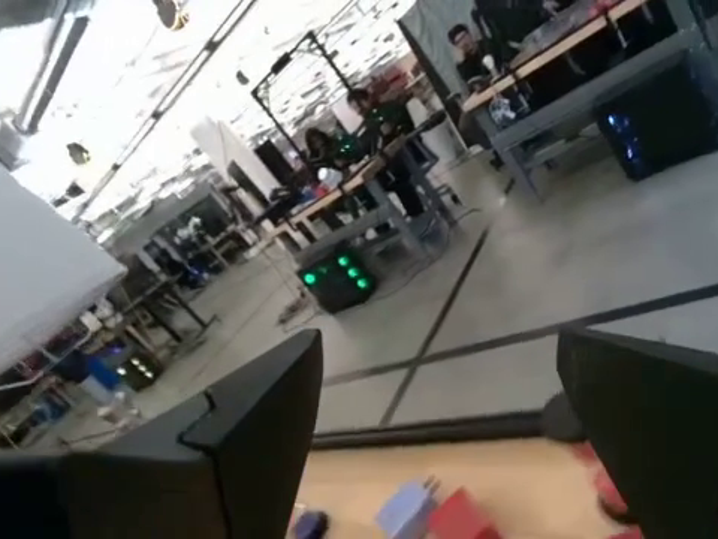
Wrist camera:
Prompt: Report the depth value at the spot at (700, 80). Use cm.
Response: approx. 215.7 centimetres

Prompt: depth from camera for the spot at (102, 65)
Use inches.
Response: approx. 175.3 inches

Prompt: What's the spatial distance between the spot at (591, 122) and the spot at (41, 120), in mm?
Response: approx. 4558 millimetres

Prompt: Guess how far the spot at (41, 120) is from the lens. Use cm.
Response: approx. 450.8 centimetres

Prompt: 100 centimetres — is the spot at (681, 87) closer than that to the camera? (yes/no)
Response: no

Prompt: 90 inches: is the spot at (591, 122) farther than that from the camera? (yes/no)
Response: yes

